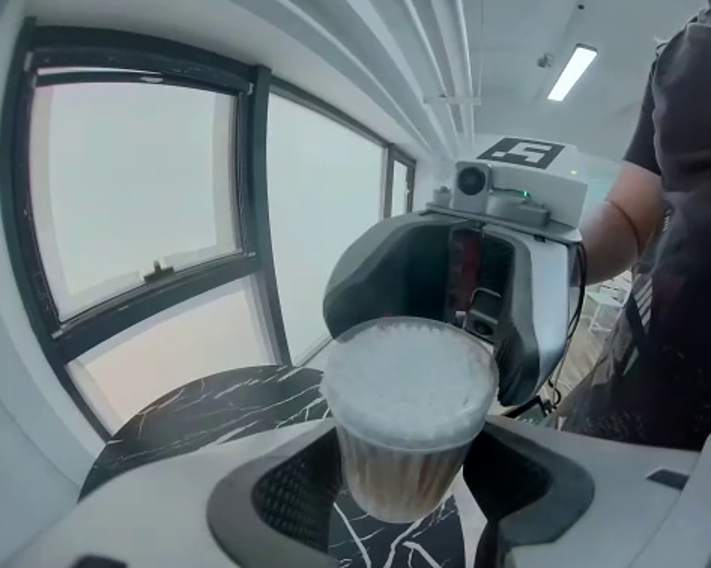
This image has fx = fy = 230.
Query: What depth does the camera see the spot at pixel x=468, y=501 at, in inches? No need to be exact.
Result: 10
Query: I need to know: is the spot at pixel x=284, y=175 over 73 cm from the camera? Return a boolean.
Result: true
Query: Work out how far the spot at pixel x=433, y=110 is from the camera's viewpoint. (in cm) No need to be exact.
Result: 161
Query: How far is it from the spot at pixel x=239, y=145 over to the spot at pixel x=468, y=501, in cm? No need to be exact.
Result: 133
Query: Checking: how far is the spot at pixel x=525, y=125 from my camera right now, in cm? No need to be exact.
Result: 251
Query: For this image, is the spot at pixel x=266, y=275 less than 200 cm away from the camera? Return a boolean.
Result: true
